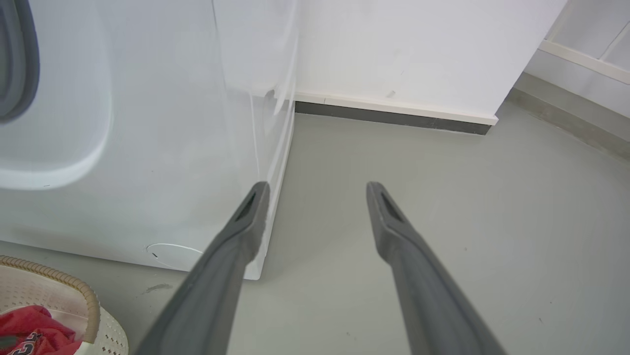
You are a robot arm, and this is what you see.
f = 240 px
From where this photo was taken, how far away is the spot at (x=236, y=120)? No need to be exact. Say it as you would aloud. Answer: eight inches
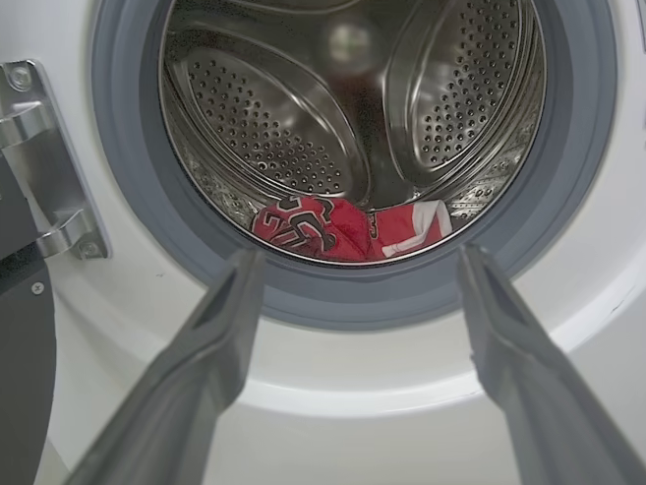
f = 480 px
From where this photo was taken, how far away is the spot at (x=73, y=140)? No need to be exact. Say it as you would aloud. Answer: thirteen inches
